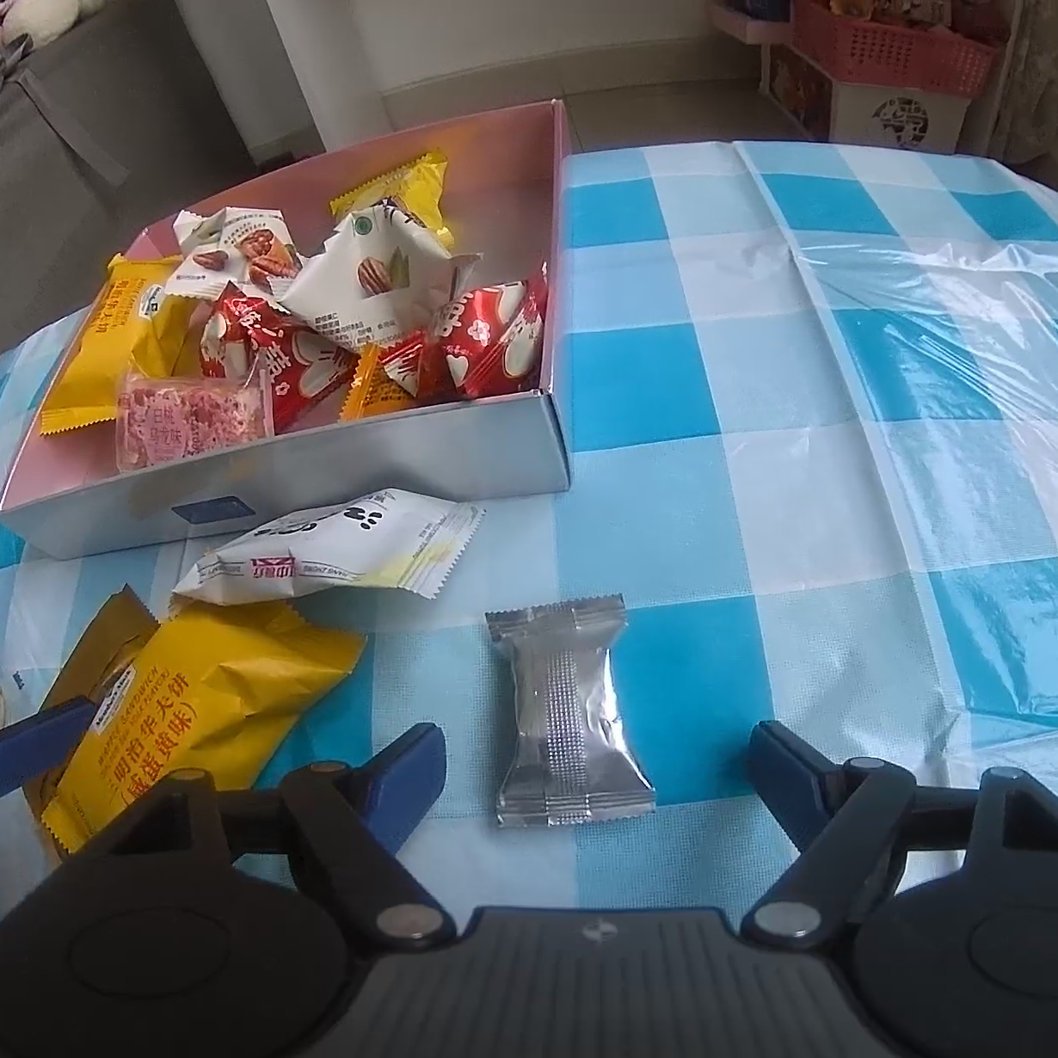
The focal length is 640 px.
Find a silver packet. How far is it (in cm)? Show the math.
Position in the image: (569, 714)
Opposite edges: (542, 604), (579, 824)
Span in the image = sqrt((579 - 542)^2 + (824 - 604)^2) = 223 px
Actual span ≈ 5.8 cm
Depth = focal length * actual span / span in the image = 640 * 5.8 / 223 = 16.6 cm
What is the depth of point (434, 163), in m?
0.26
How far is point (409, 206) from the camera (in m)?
0.24
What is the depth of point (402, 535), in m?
0.17
